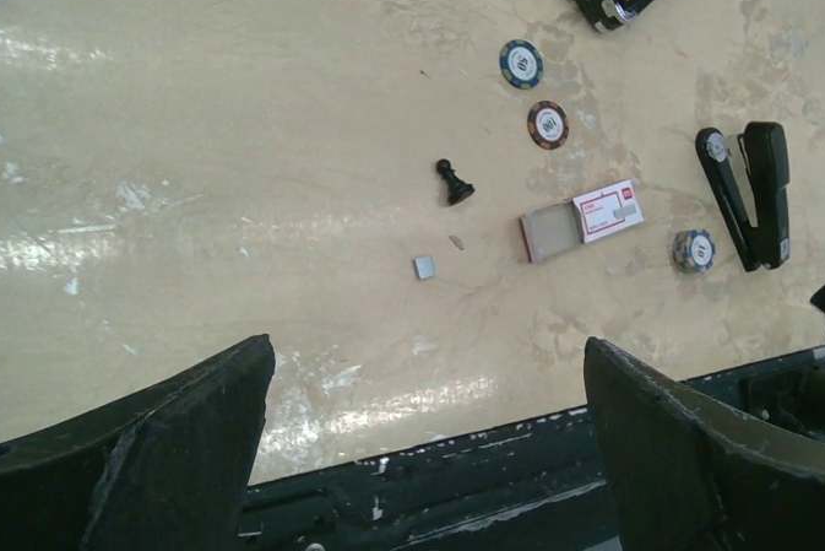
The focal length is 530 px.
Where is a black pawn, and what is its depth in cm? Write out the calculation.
Location: (454, 183)
Edges: (442, 158), (463, 200)
Span in pixels = √((463 − 442)² + (200 − 158)²) = 47 px
Actual span ≈ 3.4 cm
Depth = focal length × actual span ÷ span in pixels = 530 × 3.4 ÷ 47 = 38.3 cm
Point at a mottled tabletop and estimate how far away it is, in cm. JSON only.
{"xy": [174, 146], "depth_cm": 30.8}
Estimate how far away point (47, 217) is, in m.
0.279
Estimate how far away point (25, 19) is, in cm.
27.8
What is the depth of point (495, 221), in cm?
40.5
